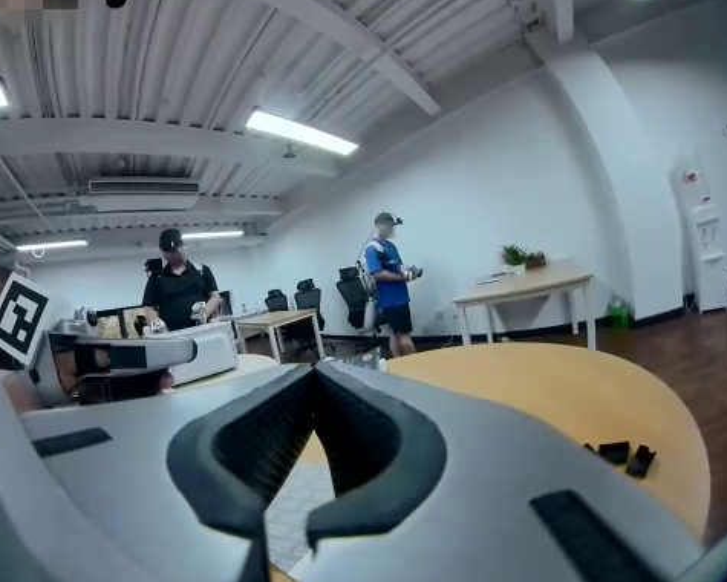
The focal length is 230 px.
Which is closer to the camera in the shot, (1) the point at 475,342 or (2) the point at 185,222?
(1) the point at 475,342

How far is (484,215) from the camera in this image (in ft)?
7.78

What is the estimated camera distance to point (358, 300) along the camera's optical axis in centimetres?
322.0

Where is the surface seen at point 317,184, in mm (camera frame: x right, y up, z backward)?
(-751, 1818, -3628)

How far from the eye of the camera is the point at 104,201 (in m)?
1.60

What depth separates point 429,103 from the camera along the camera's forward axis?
6.661 feet

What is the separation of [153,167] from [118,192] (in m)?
0.59

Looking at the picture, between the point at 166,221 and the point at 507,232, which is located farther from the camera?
the point at 166,221

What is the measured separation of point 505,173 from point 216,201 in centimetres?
426.6

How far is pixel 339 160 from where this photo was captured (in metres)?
3.23

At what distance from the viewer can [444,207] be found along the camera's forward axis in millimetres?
2608

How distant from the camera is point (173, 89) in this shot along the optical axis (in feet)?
3.51

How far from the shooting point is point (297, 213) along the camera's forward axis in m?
4.15

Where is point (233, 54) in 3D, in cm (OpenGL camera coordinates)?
(-93.3, 181.7, -103.0)

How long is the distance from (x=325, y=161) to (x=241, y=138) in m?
1.35

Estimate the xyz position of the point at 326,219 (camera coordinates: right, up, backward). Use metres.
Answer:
(-0.603, 1.200, -3.747)

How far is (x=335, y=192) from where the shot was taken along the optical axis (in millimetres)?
3496

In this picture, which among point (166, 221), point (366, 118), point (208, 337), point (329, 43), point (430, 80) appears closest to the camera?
point (208, 337)

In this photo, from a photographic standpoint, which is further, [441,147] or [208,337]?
[441,147]

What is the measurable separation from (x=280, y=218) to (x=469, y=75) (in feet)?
13.41

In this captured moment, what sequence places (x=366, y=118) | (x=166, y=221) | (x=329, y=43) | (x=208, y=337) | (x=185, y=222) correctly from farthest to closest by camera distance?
(x=185, y=222)
(x=166, y=221)
(x=366, y=118)
(x=329, y=43)
(x=208, y=337)

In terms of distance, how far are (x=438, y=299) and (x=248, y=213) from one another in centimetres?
352.6

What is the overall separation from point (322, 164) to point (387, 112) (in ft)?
3.87
